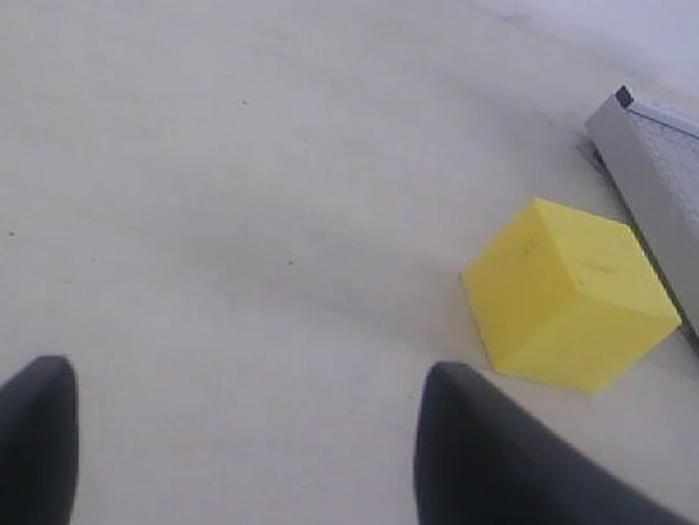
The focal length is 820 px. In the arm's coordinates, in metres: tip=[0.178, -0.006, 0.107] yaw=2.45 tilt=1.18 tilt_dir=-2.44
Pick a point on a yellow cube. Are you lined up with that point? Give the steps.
Yellow cube: at (569, 303)
Spot straight below the gripper: below the image
Offset right in the image ≈ 0.193 m
Offset up in the image ≈ 0.161 m
Image right, in the arm's axes = (cos(yaw), sin(yaw)) = (cos(2.45), sin(2.45)) = (-0.770, 0.638)
Image up, in the arm's axes = (-sin(yaw), cos(yaw)) = (-0.638, -0.770)
Move = offset right · image right + offset up · image up = 0.193 · (-0.770, 0.638) + 0.161 · (-0.638, -0.770) = (-0.251, -0.001) m
Target = tip + move = (0.178, -0.006) + (-0.251, -0.001) = (-0.073, -0.007) m
Distance to move = √((-0.251)² + (-0.001)²) = 0.251 m
Lined up (within 0.02 m)? 0.251 ≥ 0.02, so no
